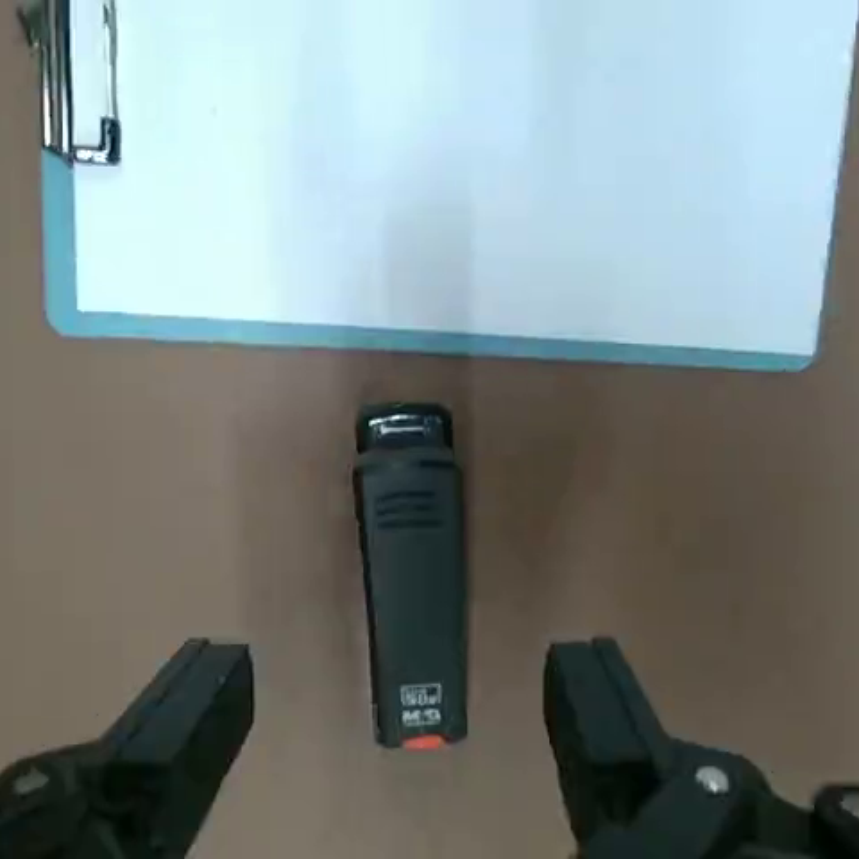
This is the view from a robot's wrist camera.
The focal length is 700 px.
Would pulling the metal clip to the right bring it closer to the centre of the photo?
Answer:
yes
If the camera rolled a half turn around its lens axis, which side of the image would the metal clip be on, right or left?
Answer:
right
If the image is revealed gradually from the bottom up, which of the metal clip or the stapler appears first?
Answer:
the stapler
